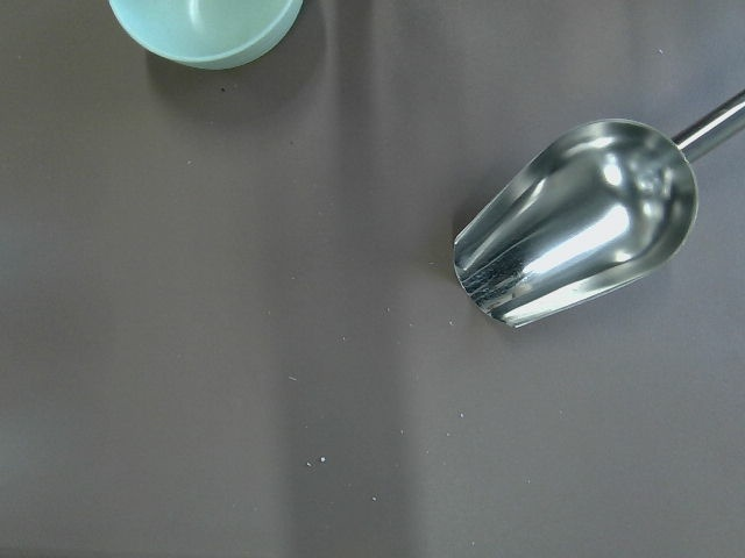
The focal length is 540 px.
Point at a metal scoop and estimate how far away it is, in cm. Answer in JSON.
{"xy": [598, 209], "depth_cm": 33.0}
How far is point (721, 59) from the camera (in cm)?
34.6
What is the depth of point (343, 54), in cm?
38.0
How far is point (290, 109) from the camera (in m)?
0.385
